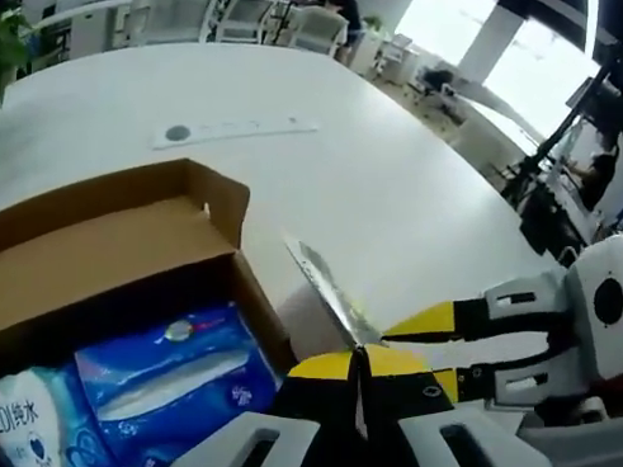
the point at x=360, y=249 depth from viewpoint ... 32.0 cm
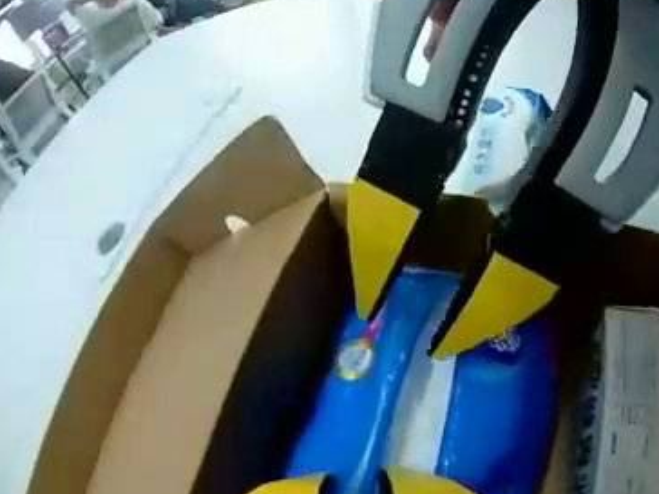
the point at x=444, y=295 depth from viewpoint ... 14.1 cm
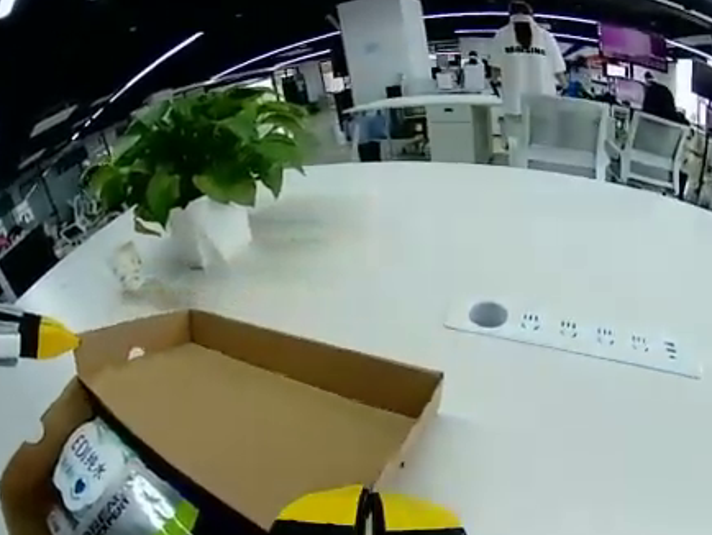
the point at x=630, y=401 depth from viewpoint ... 21.4 cm
